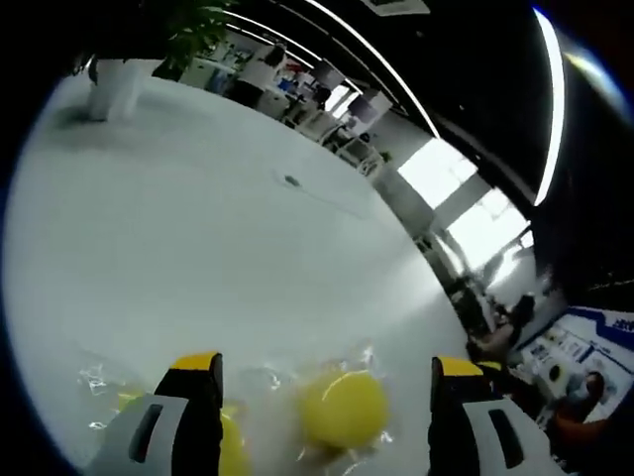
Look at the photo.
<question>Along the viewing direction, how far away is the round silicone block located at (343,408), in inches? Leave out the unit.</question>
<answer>5.3</answer>
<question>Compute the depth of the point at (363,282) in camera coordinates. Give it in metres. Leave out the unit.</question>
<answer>0.364</answer>
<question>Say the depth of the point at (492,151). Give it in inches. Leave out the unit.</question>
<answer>105.7</answer>
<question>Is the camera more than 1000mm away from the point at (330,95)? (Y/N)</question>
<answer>Y</answer>
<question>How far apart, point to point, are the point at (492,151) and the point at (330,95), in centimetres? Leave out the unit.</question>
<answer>319.1</answer>
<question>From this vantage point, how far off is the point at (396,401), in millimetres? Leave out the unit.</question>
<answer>230</answer>
